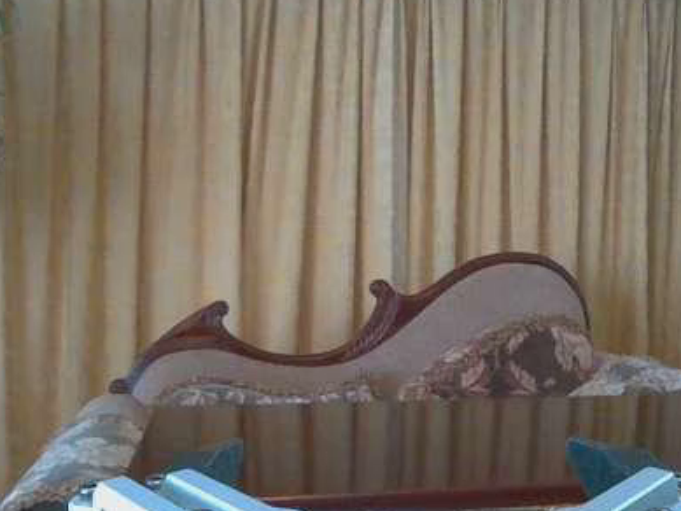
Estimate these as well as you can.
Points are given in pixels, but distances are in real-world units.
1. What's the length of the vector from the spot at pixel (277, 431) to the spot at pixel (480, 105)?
Straight line: 93.6 inches.
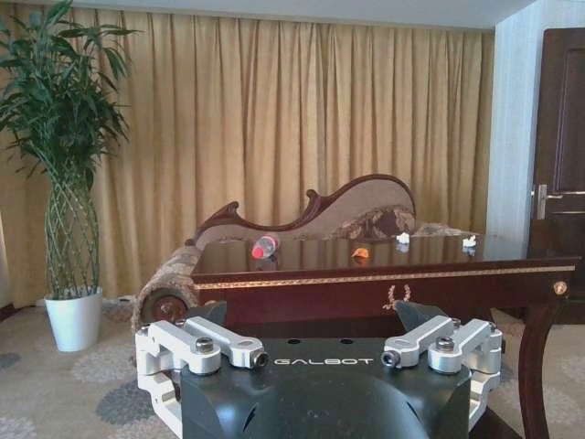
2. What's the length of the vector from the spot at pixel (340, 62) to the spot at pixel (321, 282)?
Straight line: 103.3 inches.
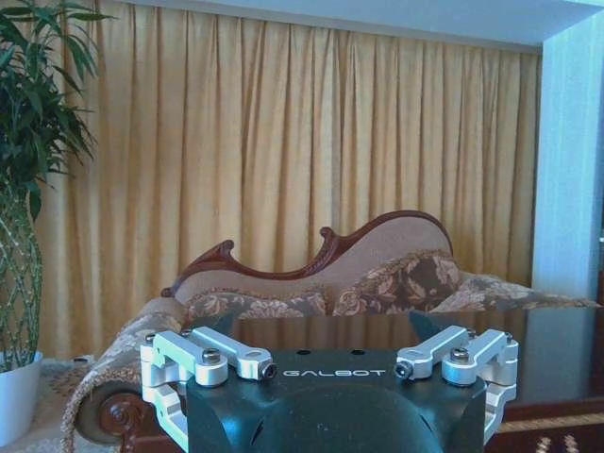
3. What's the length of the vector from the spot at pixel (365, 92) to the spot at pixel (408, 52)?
Straight line: 18.6 inches.
